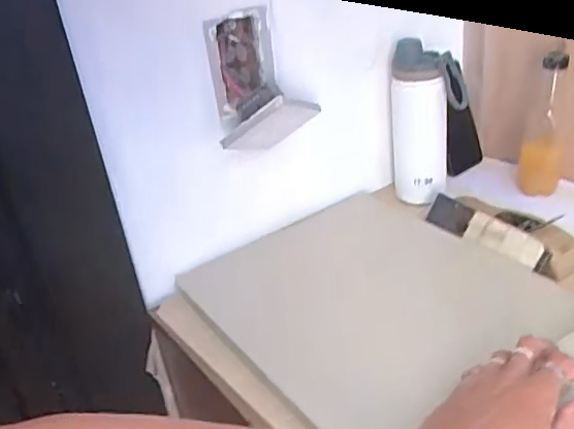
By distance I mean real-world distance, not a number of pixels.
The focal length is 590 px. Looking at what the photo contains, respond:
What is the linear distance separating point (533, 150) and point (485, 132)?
190mm

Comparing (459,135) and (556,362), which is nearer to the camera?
(556,362)

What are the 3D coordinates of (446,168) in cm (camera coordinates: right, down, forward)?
(24.4, -7.0, 89.5)

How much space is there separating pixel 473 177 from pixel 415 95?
0.751ft

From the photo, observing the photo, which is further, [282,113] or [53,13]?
[282,113]

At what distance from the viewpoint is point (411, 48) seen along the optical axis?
2.671 ft

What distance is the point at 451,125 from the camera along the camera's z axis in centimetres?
85.0

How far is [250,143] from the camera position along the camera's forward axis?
728mm

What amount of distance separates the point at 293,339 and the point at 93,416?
51.9 cm

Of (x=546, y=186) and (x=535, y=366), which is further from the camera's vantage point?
(x=546, y=186)

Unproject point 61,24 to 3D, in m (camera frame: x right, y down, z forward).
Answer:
(-0.197, -0.167, 0.513)

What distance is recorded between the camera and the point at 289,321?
808 mm

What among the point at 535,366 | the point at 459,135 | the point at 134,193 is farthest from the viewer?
the point at 134,193

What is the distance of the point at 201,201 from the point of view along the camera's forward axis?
942 mm

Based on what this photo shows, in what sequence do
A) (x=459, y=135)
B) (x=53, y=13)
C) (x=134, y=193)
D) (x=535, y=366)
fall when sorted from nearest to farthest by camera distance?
(x=535, y=366)
(x=53, y=13)
(x=459, y=135)
(x=134, y=193)

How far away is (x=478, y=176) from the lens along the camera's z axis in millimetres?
969

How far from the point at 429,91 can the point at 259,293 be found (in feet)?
1.198

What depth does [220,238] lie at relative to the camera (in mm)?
1046

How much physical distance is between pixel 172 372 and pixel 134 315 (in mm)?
112

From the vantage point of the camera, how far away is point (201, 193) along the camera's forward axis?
3.032ft

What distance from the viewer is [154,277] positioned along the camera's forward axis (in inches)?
45.33

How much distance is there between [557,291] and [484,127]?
42.6cm

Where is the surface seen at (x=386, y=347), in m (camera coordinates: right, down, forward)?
(0.142, 0.189, 0.836)
